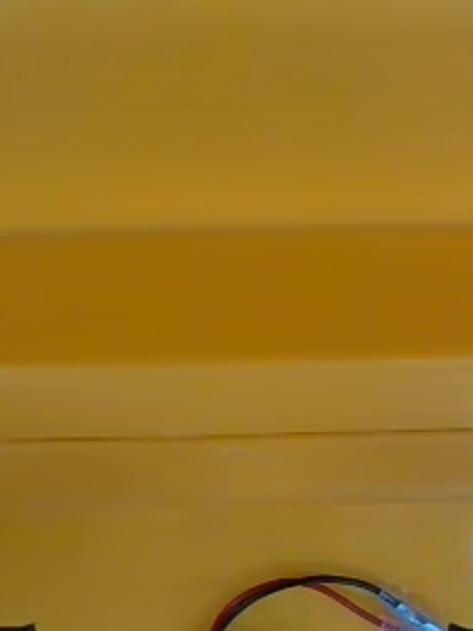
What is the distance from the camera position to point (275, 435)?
0.560ft

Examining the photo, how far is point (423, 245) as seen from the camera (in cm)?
21.4

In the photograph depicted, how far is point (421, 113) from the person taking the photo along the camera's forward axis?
211 mm

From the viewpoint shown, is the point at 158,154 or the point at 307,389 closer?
the point at 307,389

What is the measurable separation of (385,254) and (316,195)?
0.077ft

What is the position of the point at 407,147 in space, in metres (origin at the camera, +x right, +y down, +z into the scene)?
(0.041, -0.041, 0.214)

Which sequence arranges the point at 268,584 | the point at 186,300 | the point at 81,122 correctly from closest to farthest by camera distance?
the point at 186,300
the point at 81,122
the point at 268,584

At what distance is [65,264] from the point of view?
208 mm

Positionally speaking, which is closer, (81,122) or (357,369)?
(357,369)

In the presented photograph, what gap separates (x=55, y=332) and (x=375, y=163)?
88mm

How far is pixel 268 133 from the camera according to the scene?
0.213m

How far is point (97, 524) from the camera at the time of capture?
0.256 m

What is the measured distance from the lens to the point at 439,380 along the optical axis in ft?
0.548

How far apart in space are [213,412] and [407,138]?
3.45 inches

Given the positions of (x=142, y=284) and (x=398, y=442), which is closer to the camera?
(x=398, y=442)

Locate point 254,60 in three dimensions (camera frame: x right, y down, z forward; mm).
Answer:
(4, -59, 206)

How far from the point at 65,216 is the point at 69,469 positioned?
0.072 metres

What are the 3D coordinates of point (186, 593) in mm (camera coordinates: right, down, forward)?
(-14, 78, 265)

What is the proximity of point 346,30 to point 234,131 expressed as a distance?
0.035 m

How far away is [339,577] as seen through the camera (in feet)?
0.861

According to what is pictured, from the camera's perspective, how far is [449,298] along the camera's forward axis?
18.8 cm

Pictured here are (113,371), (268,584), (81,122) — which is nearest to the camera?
(113,371)

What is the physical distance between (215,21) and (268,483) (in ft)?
0.338
